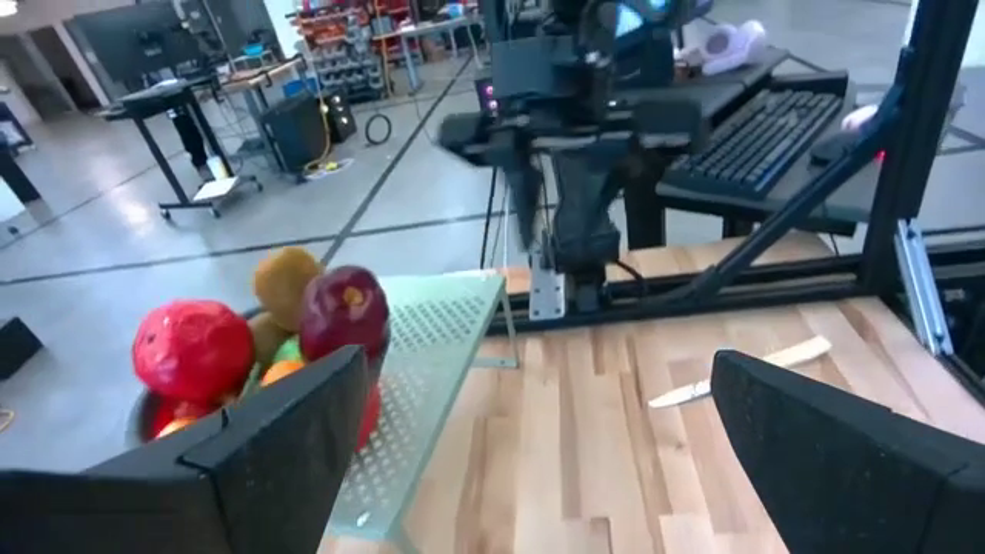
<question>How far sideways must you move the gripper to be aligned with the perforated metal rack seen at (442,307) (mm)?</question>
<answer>left by 72</answer>
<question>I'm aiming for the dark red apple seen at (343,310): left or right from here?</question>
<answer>left</answer>
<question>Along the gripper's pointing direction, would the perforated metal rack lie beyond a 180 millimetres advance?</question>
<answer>Yes.</answer>
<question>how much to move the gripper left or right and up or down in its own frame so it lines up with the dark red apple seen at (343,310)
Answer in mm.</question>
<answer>left by 116, then down by 80</answer>
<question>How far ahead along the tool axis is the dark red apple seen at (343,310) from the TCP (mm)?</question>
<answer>219</answer>
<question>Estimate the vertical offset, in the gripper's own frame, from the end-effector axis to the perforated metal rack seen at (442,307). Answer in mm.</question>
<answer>down by 158</answer>
